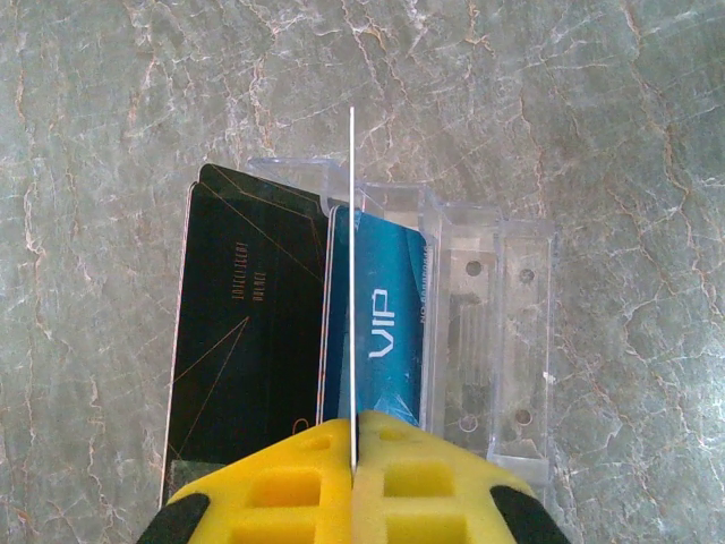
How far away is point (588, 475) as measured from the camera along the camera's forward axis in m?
0.186

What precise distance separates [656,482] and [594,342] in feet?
0.197

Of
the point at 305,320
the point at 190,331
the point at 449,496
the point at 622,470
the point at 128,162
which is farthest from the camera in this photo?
the point at 128,162

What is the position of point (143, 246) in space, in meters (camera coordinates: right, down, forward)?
(-0.114, -0.014, 0.237)

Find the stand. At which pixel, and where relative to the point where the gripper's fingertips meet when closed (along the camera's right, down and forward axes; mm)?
[499,295], offset (62, -25, 106)

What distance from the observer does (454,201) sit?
0.208m

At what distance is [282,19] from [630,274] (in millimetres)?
213

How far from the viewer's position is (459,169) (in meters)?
0.209

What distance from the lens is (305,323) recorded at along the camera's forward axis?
12.7 centimetres

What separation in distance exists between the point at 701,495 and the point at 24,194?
0.365 m

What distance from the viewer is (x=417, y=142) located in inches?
8.45

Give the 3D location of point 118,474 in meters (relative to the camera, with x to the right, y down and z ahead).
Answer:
(-0.122, 0.103, 0.225)

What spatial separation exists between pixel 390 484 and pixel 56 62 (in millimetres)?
309

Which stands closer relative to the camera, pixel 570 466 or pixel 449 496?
pixel 449 496

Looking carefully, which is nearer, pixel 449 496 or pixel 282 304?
pixel 449 496

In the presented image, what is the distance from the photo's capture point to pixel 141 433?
0.226 m

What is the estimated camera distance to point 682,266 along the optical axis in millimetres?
188

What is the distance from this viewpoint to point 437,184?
0.211 m
